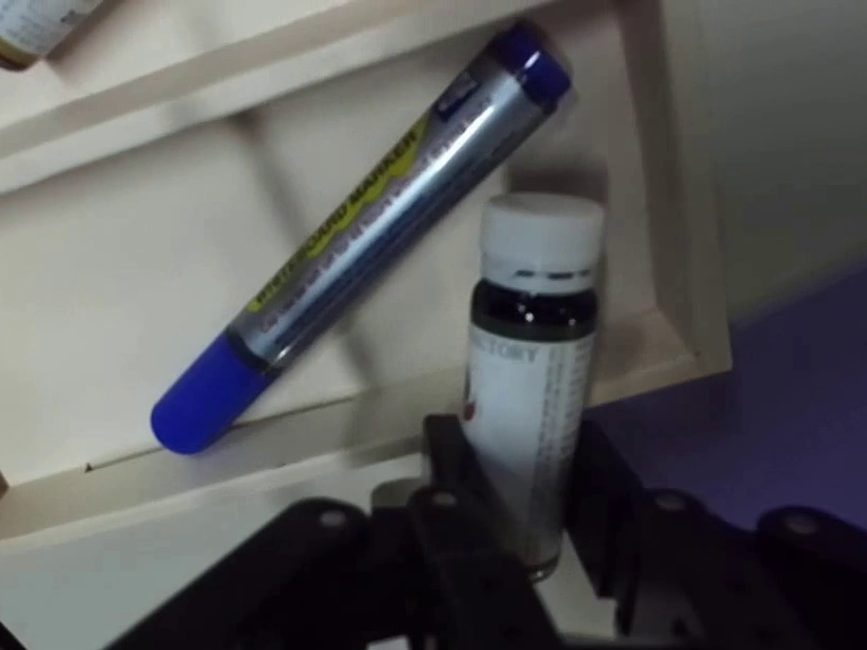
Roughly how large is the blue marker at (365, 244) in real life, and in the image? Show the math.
Physical span: about 13.0 cm
Endpoints: (175, 450), (547, 48)
Apparent span = sqrt((547 - 175)^2 + (450 - 48)^2) = 548 px
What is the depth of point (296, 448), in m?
0.20
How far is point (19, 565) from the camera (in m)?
0.25
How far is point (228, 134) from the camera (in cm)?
17.7
